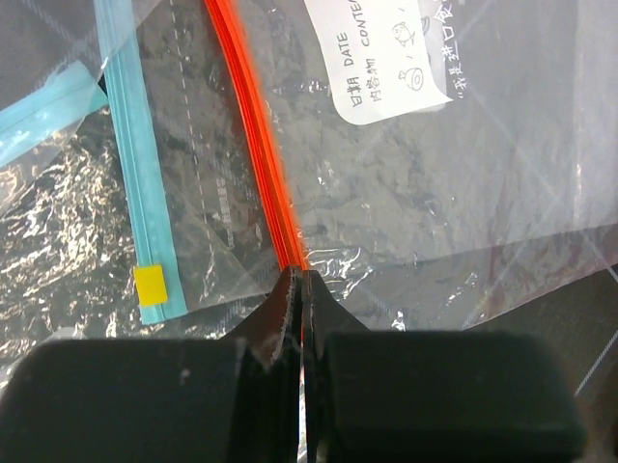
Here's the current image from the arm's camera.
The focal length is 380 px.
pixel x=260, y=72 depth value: 14.7 centimeters
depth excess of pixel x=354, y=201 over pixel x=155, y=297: 2.9 centimeters
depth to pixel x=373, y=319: 17.9 centimeters
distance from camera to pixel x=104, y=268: 13.8 centimeters
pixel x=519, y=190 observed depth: 19.6 centimeters
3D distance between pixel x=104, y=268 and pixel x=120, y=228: 1.6 centimeters
